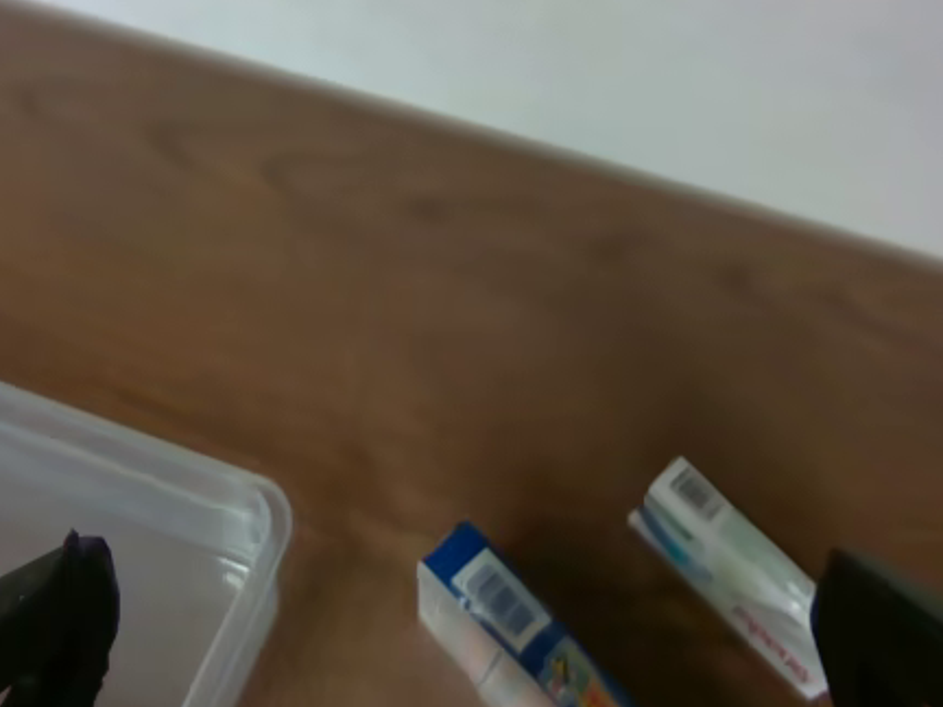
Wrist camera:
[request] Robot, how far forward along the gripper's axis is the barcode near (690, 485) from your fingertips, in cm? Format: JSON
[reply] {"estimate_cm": 21.1}
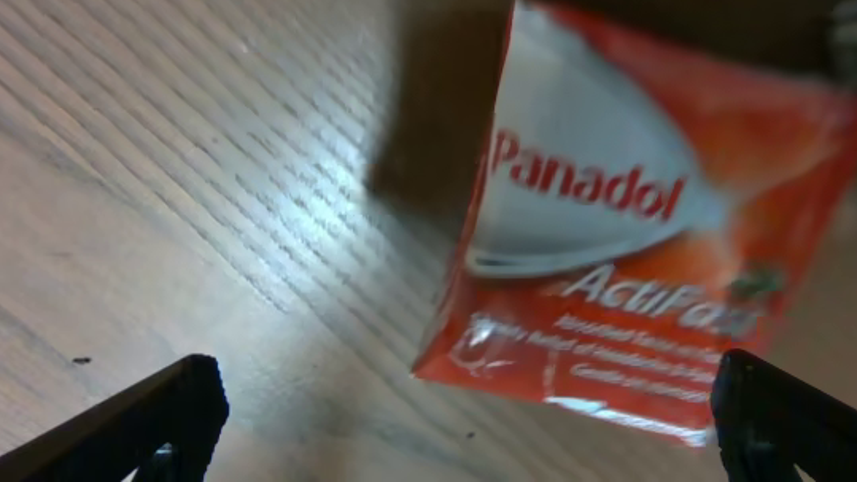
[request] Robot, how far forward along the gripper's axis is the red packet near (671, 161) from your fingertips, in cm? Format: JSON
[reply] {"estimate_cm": 1.6}
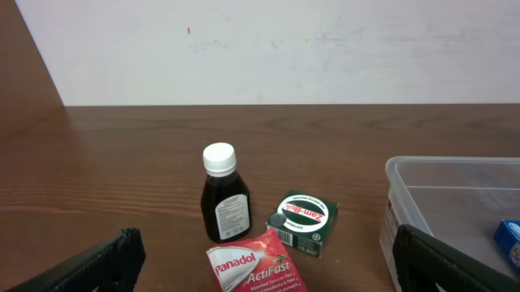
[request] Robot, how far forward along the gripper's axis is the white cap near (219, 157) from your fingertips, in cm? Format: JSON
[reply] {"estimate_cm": 14.3}
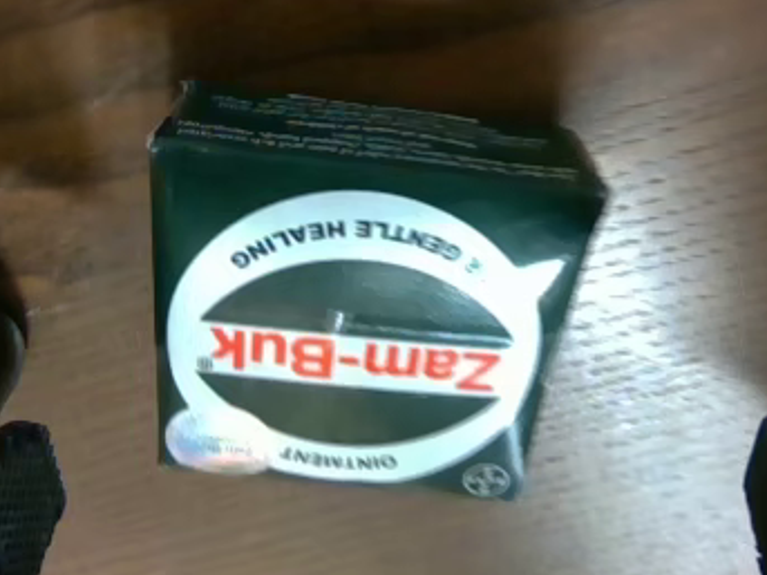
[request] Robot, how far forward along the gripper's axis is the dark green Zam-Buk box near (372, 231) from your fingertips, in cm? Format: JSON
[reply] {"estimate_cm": 1.6}
